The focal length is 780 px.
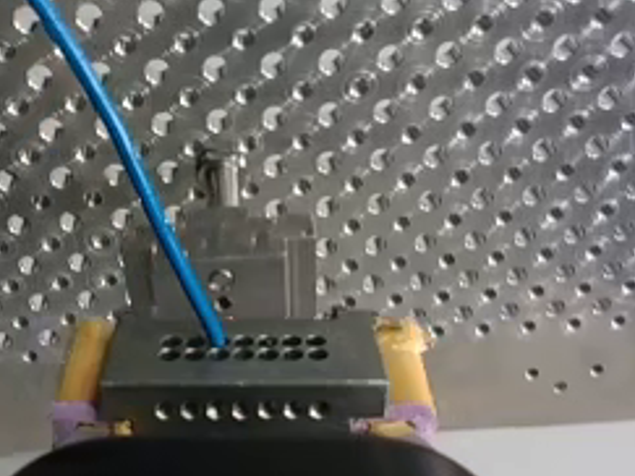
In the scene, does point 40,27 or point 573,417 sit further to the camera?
point 573,417

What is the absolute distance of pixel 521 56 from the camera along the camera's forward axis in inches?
11.38

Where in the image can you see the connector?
(246,385)

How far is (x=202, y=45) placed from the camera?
0.893 feet

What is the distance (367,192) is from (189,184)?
0.232 feet

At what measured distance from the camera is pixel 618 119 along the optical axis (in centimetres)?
31.0

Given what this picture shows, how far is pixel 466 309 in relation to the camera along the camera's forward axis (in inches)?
14.31

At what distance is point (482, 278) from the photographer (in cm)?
35.0

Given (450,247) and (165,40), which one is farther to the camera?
(450,247)

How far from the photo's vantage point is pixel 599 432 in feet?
1.39

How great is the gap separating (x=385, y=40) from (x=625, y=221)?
0.14 meters

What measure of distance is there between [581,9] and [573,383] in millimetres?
191

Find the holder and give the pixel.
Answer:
(254,265)

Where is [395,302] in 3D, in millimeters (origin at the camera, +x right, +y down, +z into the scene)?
(35, 29, 356)

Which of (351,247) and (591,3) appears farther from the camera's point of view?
(351,247)

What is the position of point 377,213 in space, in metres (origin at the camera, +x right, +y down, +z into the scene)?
(0.024, -0.010, 0.324)

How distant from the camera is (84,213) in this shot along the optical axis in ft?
1.01

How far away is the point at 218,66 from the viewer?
278 millimetres

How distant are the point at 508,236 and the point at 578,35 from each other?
0.09 meters
